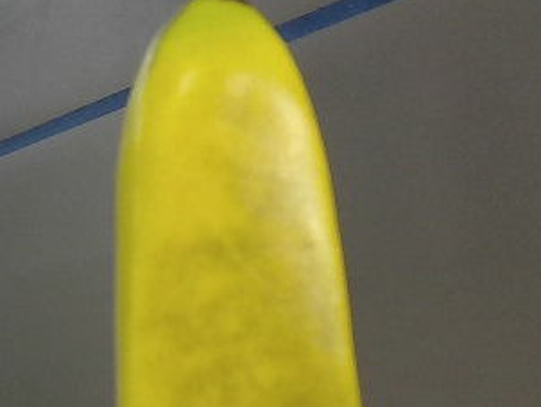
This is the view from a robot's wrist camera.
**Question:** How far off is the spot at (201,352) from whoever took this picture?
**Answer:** I'd say 0.109m.

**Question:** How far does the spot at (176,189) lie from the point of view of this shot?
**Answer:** 0.117m from the camera.

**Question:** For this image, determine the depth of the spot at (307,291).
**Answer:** Its depth is about 0.114m.

